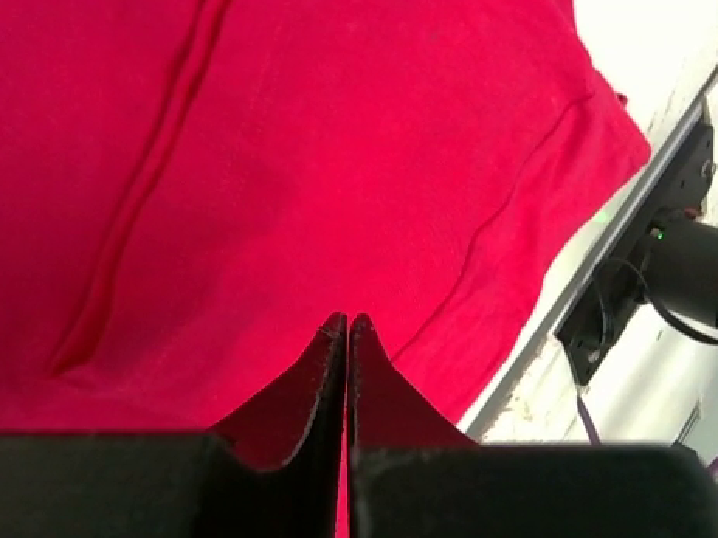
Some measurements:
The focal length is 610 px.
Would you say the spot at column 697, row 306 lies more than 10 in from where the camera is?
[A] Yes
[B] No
A
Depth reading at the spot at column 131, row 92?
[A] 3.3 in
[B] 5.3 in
B
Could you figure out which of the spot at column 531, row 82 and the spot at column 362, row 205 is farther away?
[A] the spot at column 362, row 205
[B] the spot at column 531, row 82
B
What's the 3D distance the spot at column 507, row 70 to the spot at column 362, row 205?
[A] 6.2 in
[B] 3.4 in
B
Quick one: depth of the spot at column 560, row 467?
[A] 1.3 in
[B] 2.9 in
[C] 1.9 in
A
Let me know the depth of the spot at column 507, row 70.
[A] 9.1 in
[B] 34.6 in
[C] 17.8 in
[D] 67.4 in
A
